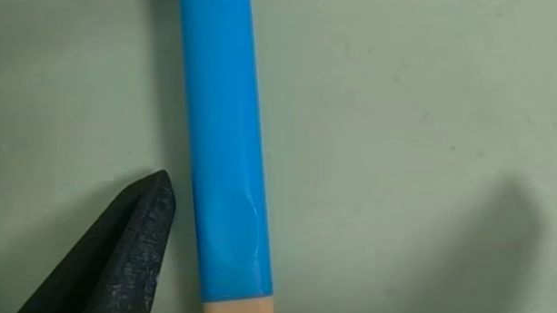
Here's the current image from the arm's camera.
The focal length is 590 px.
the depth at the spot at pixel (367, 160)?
Looks like 13.8 cm.
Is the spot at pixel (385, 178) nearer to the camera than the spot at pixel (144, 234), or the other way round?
The spot at pixel (144, 234), it seems.
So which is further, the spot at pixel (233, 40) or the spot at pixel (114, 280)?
The spot at pixel (233, 40) lies farther out.
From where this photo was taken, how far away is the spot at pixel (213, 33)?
Roughly 12.5 cm from the viewpoint.
